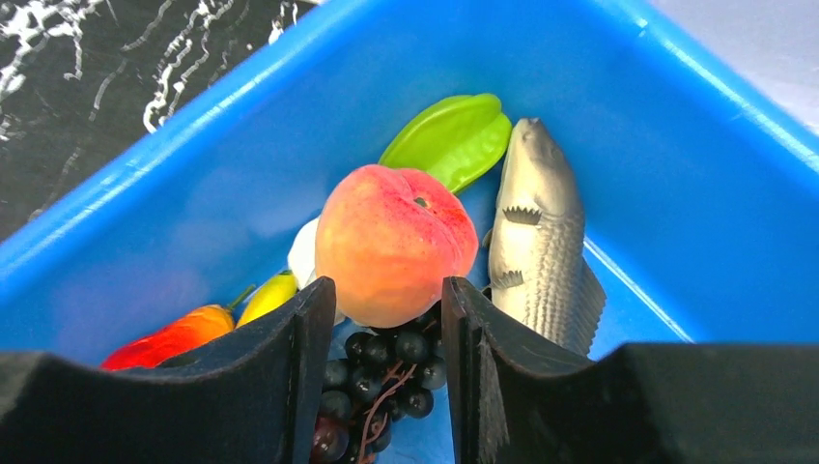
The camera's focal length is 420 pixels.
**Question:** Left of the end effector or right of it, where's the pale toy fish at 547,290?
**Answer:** Hmm, right.

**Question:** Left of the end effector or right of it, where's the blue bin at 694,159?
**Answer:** Hmm, right.

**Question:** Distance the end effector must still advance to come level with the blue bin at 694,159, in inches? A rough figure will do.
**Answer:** Approx. 2 in.

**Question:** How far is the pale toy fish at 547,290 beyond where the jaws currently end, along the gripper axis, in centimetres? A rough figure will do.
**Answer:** 4 cm in the pointing direction.

